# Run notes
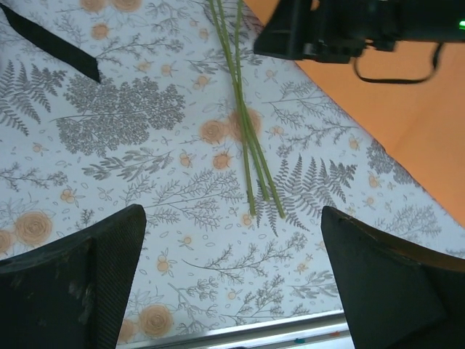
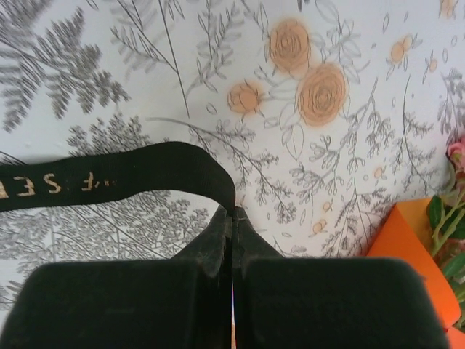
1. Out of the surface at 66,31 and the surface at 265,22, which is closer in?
The surface at 66,31, I think.
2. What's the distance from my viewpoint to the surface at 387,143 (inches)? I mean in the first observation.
It's roughly 15 inches from the lens.
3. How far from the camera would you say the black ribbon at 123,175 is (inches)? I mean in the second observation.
Maybe 6 inches.
